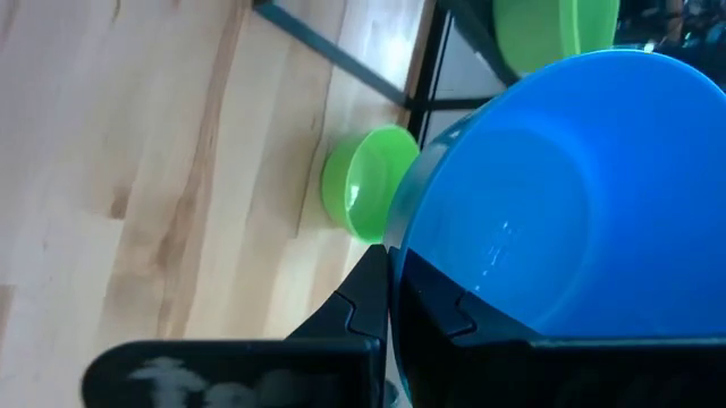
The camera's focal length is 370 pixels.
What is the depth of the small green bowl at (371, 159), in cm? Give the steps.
True size ≈ 10.6 cm
Edges: (343, 226), (385, 127)
Apparent size = √((385 - 343)² + (226 - 127)²) = 108 px
Depth = focal length · true size / apparent size = 370 · 10.6 / 108 = 36.3 cm
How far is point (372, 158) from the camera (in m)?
0.400
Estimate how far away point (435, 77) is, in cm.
44.3
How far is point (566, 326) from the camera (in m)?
0.150
